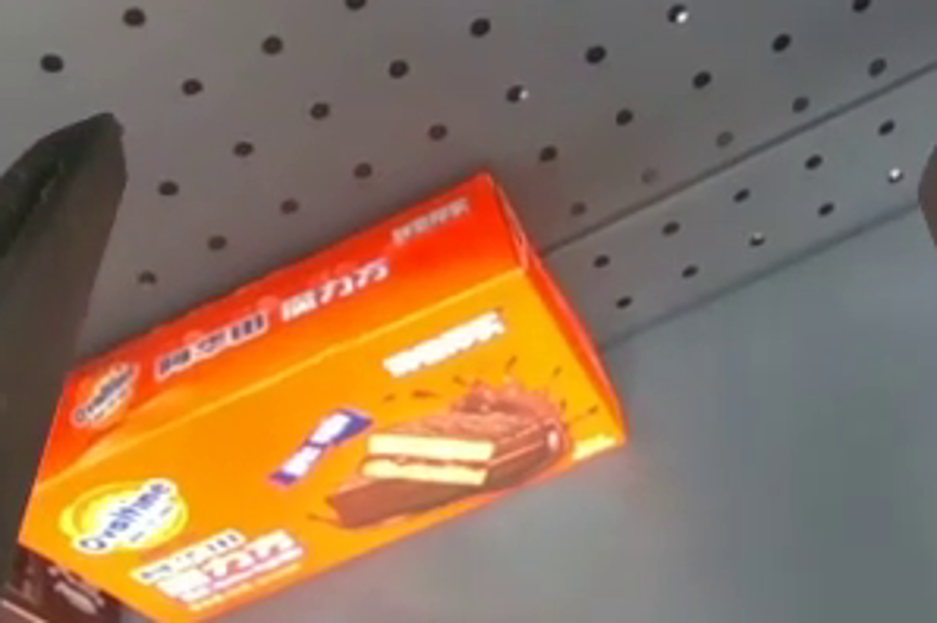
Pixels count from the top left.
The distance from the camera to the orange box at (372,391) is 28.8 centimetres.
